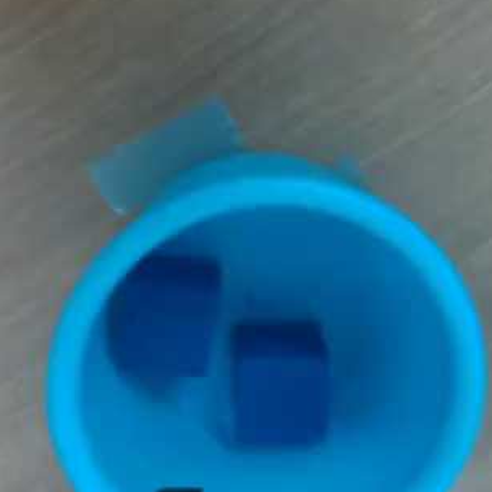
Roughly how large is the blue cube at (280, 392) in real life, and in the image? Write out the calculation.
Actual span: about 3.5 cm
Edges: (280, 322), (280, 445)
Apparent span = 445 - 322 = 123 px
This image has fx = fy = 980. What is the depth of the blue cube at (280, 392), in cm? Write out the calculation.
Distance from the camera = focal length * actual span / apparent span = 980 * 3.5 / 123 = 27.9 cm
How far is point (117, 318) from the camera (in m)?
0.27
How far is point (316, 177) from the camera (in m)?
0.23
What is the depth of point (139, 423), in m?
0.26
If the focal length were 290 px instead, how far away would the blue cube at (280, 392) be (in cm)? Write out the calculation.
Distance from the camera = focal length * actual span / apparent span = 290 * 3.5 / 123 = 8.3 cm
